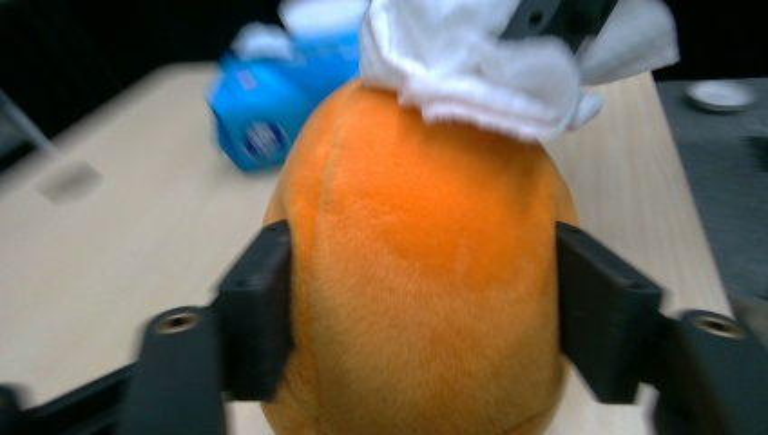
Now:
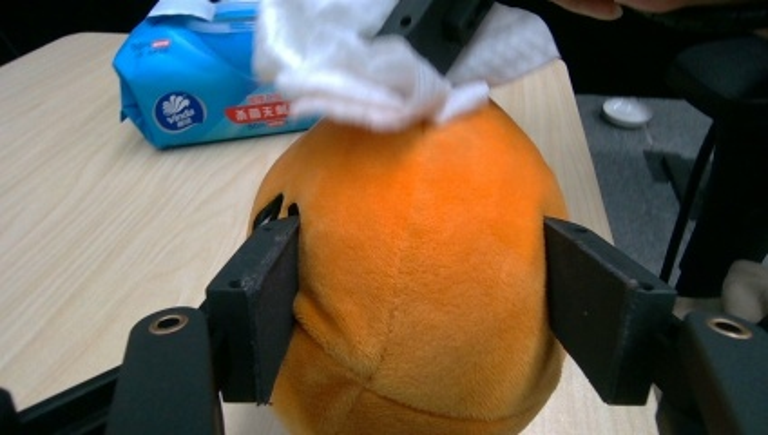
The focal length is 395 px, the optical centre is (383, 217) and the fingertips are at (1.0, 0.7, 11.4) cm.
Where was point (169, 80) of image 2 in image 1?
[254, 111]
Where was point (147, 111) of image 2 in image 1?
[235, 139]
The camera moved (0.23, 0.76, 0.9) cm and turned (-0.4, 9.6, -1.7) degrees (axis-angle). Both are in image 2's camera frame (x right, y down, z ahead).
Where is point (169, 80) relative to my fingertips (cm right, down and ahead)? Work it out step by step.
Same point in image 1: (254, 111)
Lens distortion: small
With the camera's turn undone = (254, 111) rotated by (0.4, -9.6, 1.7) degrees = (179, 95)
Disparity in y = 95 - 80 = 15 px
Pixels from centre = 95 - 217 = -122 px
Depth = (focal length × move down - pixels from centre × move ahead) / disparity = (395 × 0.76 - (-122) × 0.9) / 15 = (300.2 - (-109.8)) / 15 = 410 / 15 = 27.3 cm
Right of the camera ≈ -15.0 cm
Down from the camera ≈ -9.6 cm
From the fingertips = (right, down, depth) - fingertips = (-15.0, -9.6, 27.3) - (1.0, 0.7, 11.4) = (-16.0, -10.3, 15.9) cm
Between the fingers? no
